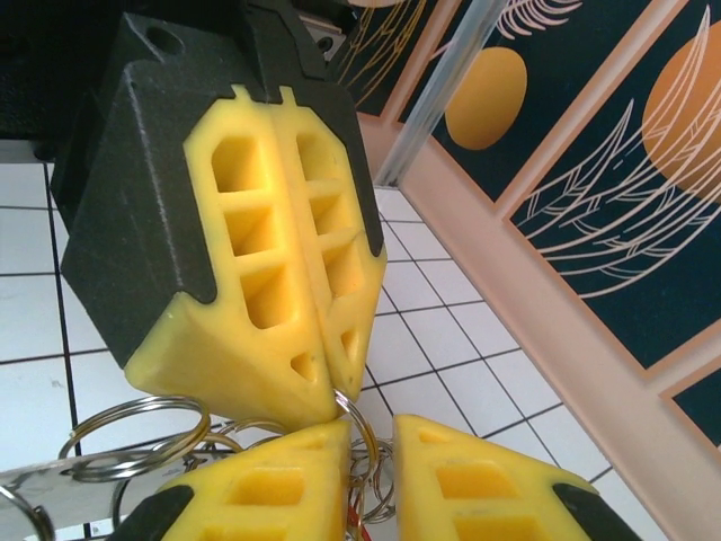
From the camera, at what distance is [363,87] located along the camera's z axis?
0.789m

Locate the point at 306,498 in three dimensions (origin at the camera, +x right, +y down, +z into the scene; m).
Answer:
(-0.007, 0.031, 0.062)

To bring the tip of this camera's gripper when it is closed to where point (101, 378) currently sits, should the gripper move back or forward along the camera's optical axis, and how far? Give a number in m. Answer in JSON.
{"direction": "forward", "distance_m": 0.299}

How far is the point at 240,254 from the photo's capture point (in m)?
0.084

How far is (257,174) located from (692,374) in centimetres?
66.8

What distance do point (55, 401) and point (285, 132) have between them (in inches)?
15.24

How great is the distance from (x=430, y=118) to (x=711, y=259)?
0.533 metres

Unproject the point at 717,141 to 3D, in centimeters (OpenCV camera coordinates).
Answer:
(43.3, -16.2, 53.5)

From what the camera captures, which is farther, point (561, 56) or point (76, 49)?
point (561, 56)

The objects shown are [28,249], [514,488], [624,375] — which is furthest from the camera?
[624,375]

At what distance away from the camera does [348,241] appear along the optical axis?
0.311 ft

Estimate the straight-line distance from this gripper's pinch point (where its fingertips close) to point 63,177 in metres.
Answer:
0.088

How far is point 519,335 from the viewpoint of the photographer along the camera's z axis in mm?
751

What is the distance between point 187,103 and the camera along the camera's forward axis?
71 mm

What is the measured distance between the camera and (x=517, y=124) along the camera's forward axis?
745mm

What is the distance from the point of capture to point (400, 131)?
0.905m

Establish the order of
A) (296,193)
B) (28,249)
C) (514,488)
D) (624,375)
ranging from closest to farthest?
(514,488) < (296,193) < (28,249) < (624,375)

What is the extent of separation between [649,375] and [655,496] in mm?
159

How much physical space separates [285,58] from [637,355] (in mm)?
675

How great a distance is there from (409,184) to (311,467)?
92.1 cm

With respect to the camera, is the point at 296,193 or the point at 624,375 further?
the point at 624,375

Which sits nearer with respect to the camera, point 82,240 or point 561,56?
point 82,240

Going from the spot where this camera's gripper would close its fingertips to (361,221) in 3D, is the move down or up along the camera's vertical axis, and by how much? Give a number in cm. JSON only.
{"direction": "up", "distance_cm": 4.6}

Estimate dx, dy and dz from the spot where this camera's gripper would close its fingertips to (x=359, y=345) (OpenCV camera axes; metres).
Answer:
(-0.002, -0.020, 0.000)

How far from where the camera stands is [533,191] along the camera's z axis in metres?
0.727

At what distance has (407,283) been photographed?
0.698 meters

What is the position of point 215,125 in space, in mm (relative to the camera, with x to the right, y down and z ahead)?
(-24, -25, 74)
